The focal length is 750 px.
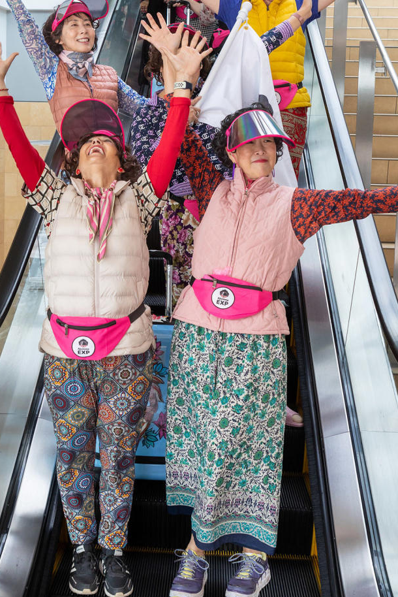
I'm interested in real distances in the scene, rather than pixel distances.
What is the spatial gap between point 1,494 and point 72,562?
393 millimetres

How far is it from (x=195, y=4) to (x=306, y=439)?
8.23ft

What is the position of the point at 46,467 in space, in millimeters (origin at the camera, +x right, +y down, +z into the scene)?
(-603, 664, 3006)

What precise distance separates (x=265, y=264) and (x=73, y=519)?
1.11 meters

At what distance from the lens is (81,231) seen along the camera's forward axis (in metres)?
2.48

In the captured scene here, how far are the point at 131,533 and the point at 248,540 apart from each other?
1.88 feet

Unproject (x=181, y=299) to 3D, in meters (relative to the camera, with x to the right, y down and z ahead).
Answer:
(-0.06, 0.00, 2.66)

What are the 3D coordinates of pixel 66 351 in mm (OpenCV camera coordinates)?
(-432, 173, 2461)

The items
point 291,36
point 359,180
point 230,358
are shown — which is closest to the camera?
point 230,358

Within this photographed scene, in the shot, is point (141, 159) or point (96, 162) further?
point (141, 159)

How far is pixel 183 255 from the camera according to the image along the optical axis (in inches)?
135

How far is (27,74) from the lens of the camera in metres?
12.3

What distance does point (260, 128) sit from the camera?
2.49m

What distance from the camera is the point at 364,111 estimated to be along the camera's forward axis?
413 cm

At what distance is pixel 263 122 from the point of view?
2513 mm

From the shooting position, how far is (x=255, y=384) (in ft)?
8.36

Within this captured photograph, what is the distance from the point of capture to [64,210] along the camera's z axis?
2534 mm

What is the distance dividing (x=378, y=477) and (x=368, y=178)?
5.56 feet

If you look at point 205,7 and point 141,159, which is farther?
point 205,7

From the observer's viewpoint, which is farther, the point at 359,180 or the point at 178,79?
the point at 359,180

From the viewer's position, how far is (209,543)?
266cm

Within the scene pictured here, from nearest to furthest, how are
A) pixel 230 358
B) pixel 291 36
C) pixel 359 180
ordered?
pixel 230 358 → pixel 359 180 → pixel 291 36

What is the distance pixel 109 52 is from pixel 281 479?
3.31 m
